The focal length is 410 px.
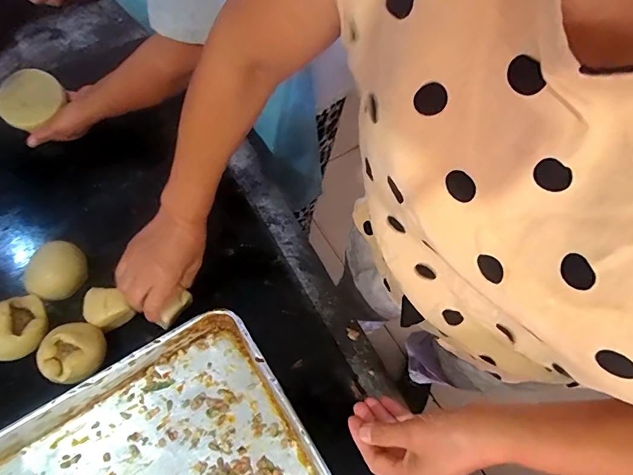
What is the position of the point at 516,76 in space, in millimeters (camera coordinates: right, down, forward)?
(98, -79, 204)

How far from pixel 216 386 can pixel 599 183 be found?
0.47m

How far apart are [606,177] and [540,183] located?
0.03 meters

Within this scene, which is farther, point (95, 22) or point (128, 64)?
point (95, 22)

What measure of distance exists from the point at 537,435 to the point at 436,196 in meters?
0.20

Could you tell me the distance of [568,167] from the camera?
21.2 centimetres

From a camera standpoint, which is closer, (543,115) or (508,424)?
(543,115)

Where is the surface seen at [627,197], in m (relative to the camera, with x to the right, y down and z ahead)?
(0.145, -0.019, 0.194)

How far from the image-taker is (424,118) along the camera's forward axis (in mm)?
230

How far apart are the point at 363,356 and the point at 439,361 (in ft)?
0.94

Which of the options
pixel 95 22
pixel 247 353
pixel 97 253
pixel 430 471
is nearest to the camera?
pixel 430 471

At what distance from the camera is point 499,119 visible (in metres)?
0.22

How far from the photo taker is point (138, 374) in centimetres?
52.0

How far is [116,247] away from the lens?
62.4 cm

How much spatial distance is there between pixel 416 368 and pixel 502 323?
834mm

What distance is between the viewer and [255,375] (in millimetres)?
522

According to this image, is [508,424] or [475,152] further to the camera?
[508,424]

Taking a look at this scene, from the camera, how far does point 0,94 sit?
63.8 cm

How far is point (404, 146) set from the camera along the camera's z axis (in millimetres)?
244

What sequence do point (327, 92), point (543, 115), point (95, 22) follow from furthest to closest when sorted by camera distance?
point (95, 22) → point (327, 92) → point (543, 115)

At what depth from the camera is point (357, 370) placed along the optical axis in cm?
54.8

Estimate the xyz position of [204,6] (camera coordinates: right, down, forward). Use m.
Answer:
(-0.117, -0.240, 0.426)

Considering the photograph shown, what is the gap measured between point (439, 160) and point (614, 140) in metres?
0.08
